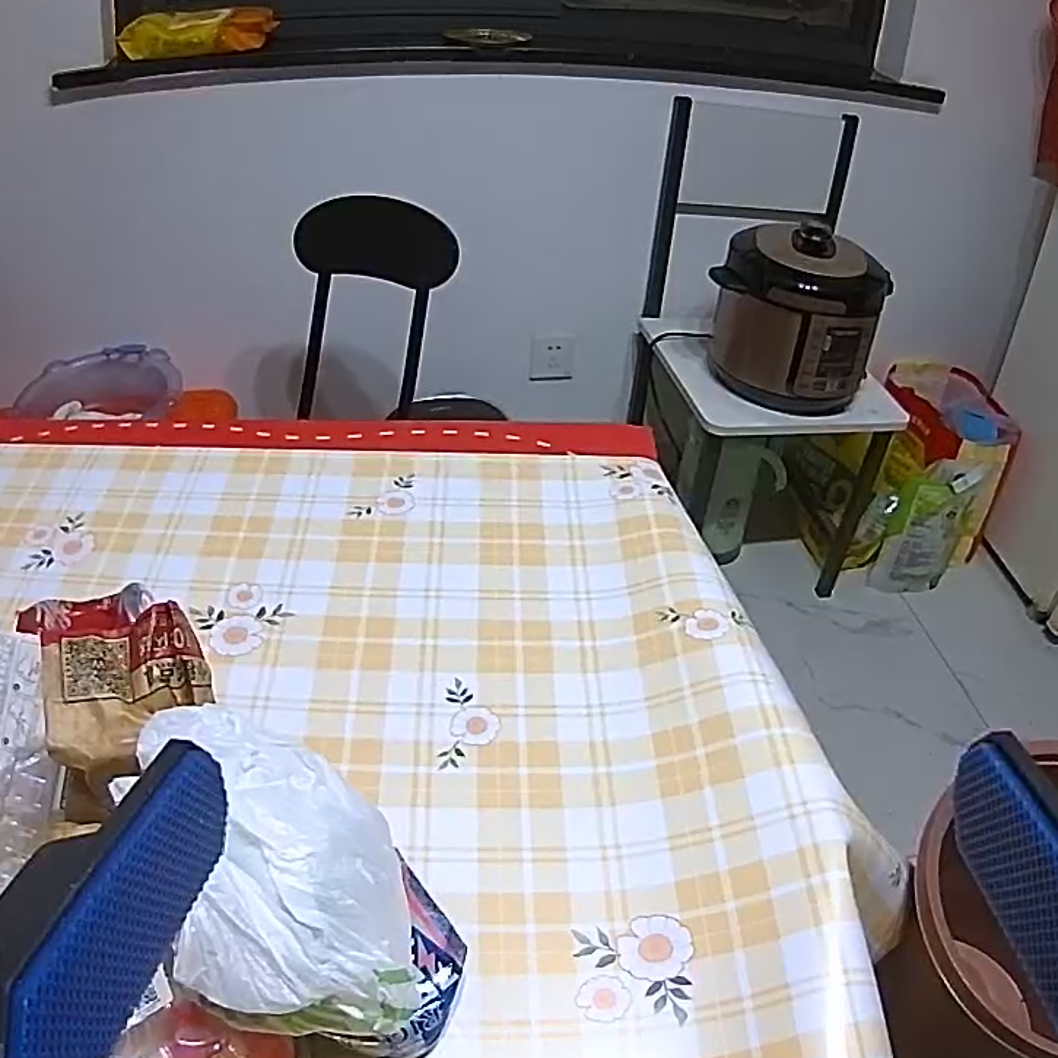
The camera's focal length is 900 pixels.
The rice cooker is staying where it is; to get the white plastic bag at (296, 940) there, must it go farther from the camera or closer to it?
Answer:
farther
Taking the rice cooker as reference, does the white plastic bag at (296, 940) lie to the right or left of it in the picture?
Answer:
left
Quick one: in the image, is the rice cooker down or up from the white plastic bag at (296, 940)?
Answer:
up
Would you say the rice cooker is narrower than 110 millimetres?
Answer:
no
